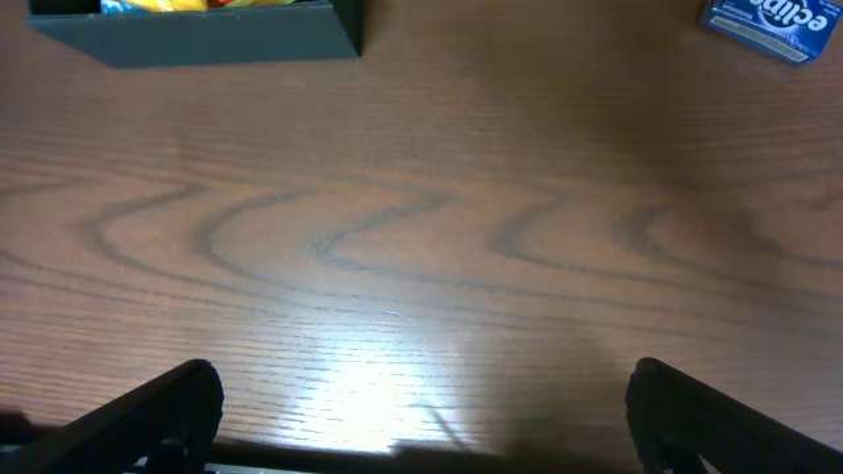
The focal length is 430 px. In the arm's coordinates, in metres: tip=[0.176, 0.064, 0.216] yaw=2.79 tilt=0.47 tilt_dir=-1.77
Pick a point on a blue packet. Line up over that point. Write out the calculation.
Blue packet: at (785, 26)
Spot straight below the gripper: (441, 293)
Error right in the image ≈ 0.229 m
Error up in the image ≈ 0.183 m
Image right, in the arm's axes = (cos(yaw), sin(yaw)) = (cos(2.79), sin(2.79)) = (-0.939, 0.344)
Image up, in the arm's axes = (-sin(yaw), cos(yaw)) = (-0.344, -0.939)
Move = error right * image right + error up * image up = 0.229 * (-0.939, 0.344) + 0.183 * (-0.344, -0.939) = (-0.278, -0.093) m
Target = tip + move = (0.176, 0.064) + (-0.278, -0.093) = (-0.102, -0.029) m
Length of the move = sqrt((-0.278)^2 + (-0.093)^2) = 0.293 m
Lined up to begin with (within 0.02 m)? 0.293 >= 0.02, so no
